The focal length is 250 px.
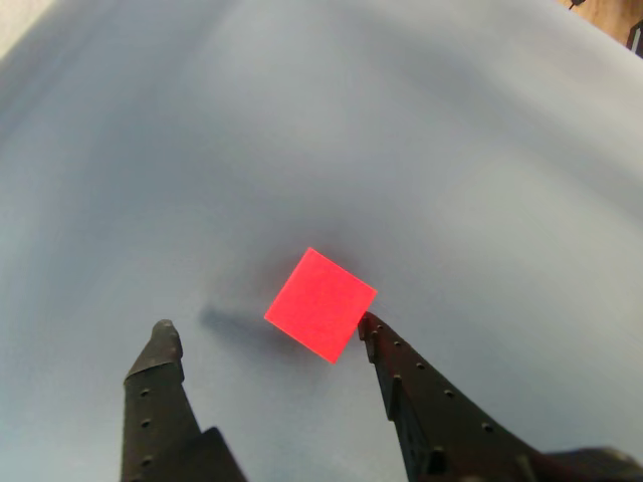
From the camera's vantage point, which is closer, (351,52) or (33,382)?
(33,382)

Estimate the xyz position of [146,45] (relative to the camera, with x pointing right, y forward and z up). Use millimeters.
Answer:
(-105, 153, 122)

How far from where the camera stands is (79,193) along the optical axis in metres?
0.14

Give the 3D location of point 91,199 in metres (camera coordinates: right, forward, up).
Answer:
(-0.123, 0.136, 0.023)

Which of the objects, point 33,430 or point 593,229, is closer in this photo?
point 33,430

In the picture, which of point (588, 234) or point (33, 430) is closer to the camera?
point (33, 430)

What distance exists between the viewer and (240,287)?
0.14 m

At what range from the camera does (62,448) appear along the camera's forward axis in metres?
0.12

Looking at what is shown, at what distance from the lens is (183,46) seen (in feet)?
0.51

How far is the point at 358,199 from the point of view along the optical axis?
15.5 centimetres

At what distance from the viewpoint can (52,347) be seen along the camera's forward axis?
123 mm

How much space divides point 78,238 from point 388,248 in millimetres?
174

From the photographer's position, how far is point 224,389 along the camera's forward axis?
13.0 cm

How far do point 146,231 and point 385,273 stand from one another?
139 mm

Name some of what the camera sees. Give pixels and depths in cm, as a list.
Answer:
- red cube (322,303): 11.4 cm

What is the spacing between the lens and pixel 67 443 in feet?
0.39

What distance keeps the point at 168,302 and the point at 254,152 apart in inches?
3.90

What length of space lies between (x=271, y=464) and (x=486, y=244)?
0.584ft
